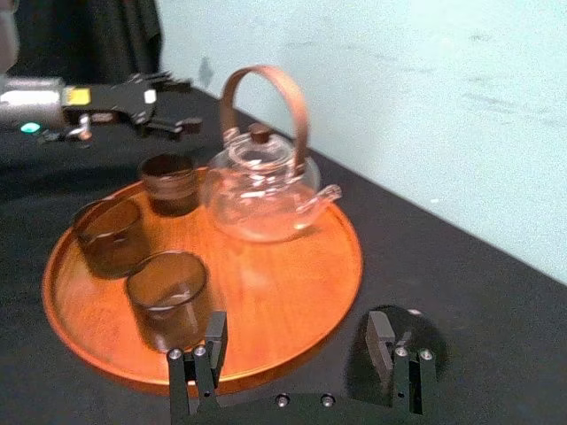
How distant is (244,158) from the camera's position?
0.394m

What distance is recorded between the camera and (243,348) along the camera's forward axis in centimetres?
30.2

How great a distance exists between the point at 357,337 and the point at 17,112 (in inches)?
16.11

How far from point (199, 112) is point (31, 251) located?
473mm

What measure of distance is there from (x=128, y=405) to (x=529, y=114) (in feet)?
1.509

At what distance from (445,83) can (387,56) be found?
9.0 cm

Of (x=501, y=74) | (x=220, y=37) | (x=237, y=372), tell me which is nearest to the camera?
(x=237, y=372)

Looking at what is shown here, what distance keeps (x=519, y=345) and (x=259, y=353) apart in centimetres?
24.0

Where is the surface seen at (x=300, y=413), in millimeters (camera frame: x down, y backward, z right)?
(67, -118, 5)

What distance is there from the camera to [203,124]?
0.710 m

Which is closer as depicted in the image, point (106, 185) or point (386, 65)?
point (386, 65)

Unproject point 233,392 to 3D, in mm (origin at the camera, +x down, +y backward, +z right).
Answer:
(137, -271, -41)

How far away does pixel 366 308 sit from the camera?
0.346m

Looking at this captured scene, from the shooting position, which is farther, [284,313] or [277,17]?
[277,17]

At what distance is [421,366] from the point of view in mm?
145

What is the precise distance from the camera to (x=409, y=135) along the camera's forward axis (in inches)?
18.87

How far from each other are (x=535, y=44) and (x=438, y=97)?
4.31 inches

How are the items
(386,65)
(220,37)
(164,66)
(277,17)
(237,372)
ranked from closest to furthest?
(237,372) < (386,65) < (277,17) < (220,37) < (164,66)

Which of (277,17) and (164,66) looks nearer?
(277,17)

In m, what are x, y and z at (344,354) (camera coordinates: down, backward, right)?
(0.120, -0.304, 0.051)

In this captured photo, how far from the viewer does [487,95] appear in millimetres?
385

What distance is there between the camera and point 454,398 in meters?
0.276

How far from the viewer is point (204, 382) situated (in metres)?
0.143
